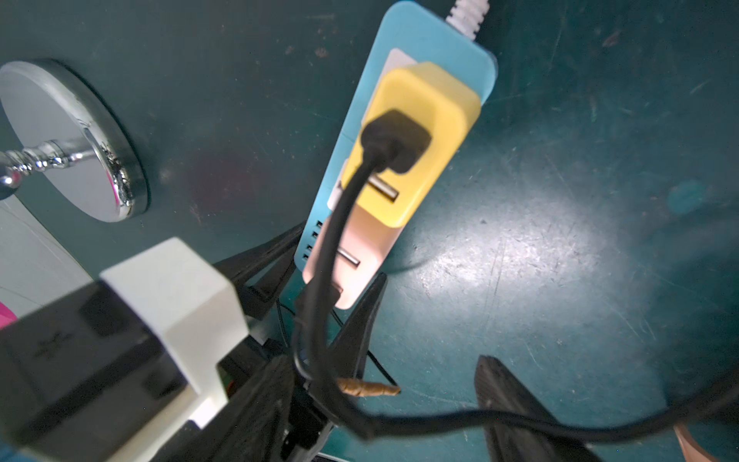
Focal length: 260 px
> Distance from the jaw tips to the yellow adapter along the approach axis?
approx. 1.1 in
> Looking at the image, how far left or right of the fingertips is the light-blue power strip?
right: 0.6 in
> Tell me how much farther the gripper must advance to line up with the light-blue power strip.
approx. 2.0 in
